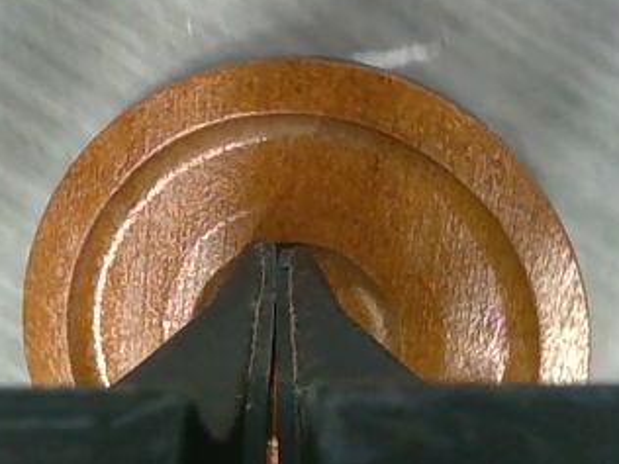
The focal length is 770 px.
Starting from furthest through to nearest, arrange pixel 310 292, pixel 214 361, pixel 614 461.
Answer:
pixel 310 292, pixel 214 361, pixel 614 461

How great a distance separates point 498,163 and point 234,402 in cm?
8.1

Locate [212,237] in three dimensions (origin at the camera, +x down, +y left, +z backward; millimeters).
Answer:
(1, 19, -148)

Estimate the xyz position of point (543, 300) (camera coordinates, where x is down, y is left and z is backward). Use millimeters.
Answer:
(12, -42, -141)

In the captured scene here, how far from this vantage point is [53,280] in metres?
0.151

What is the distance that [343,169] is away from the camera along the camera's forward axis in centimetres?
14.3

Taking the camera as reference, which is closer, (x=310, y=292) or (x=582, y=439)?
(x=582, y=439)

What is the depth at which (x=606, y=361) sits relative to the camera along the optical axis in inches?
6.06

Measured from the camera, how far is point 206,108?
141 millimetres

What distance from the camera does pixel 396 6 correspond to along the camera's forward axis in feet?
0.464

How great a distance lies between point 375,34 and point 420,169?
0.027 metres

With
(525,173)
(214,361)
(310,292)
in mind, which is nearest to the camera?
(214,361)

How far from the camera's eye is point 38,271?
0.494 ft

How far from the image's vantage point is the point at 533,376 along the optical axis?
0.478 ft

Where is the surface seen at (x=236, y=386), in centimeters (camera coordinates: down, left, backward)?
(1.6, 0.8, -8.2)

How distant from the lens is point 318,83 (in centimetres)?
13.9

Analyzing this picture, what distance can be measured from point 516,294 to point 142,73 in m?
0.083

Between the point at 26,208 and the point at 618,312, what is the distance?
0.396 feet

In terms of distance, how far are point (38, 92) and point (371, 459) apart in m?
0.138

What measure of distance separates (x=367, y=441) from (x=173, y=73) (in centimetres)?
12.6

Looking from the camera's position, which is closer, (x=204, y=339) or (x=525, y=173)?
(x=204, y=339)

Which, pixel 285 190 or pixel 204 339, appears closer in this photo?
pixel 204 339

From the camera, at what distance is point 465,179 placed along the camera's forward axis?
0.139 meters
